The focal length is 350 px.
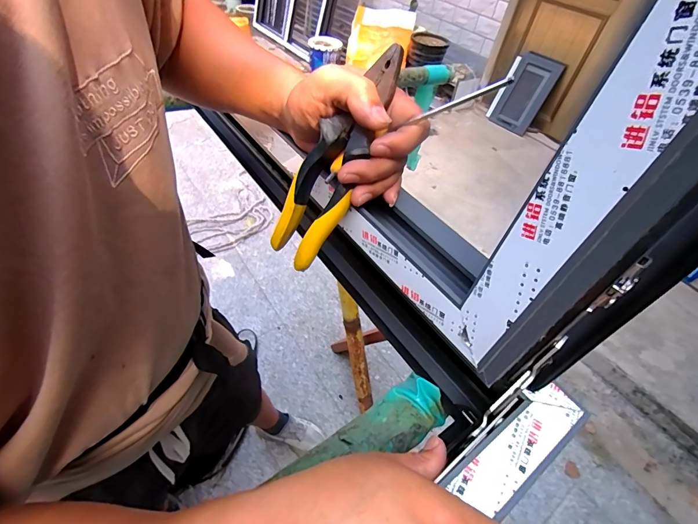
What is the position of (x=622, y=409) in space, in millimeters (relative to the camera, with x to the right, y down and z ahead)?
(1259, 680, 1615)

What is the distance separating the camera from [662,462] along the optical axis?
1.485m

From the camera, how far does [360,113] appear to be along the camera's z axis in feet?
0.879

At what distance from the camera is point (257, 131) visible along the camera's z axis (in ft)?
1.383

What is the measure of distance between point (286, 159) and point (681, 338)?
224.7 centimetres

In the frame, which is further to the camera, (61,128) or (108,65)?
(108,65)

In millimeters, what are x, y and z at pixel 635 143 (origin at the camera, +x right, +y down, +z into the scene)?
(113, -47, 139)

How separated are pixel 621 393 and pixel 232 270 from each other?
2.002m

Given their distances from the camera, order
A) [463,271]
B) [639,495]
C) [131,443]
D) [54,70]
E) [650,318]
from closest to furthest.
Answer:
1. [54,70]
2. [463,271]
3. [131,443]
4. [639,495]
5. [650,318]

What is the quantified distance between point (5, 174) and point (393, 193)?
0.259 metres

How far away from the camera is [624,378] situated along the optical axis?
1601mm

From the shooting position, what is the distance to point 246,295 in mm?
1796

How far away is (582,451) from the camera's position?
4.729 ft

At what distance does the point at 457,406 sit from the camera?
352 mm

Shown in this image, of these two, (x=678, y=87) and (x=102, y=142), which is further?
(x=102, y=142)

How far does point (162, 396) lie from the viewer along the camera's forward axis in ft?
1.280

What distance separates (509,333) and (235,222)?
6.826ft

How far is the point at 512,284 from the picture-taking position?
8.11 inches

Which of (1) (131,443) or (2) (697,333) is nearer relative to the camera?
(1) (131,443)

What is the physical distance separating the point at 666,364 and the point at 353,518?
2134 millimetres

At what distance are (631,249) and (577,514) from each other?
5.320 ft

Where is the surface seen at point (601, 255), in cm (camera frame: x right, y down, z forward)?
(12.4, -0.3, 17.2)

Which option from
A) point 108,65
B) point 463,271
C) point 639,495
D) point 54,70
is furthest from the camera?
point 639,495
